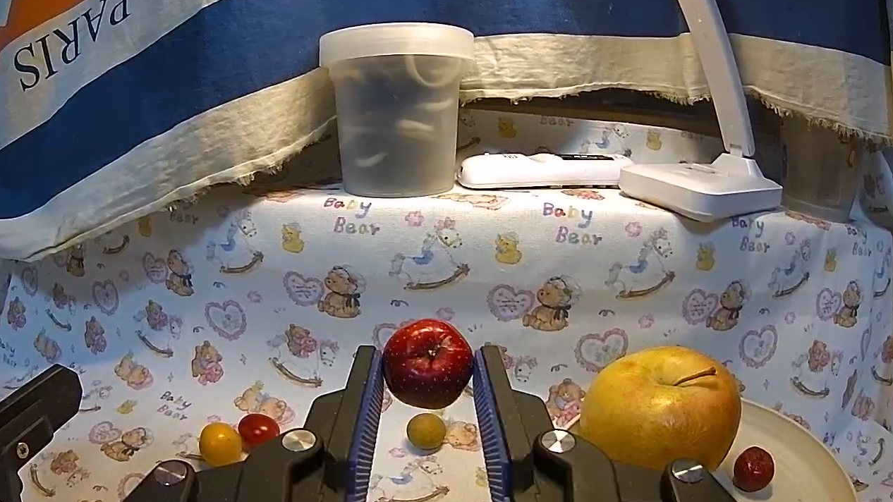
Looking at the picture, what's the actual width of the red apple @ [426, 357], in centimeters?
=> 2.5cm
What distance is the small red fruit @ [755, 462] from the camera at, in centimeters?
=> 17.1cm
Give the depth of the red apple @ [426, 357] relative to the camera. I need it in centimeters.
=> 11.6cm
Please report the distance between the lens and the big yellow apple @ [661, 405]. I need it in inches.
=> 6.6in
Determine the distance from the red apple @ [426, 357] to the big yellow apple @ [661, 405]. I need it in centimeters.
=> 12.6cm
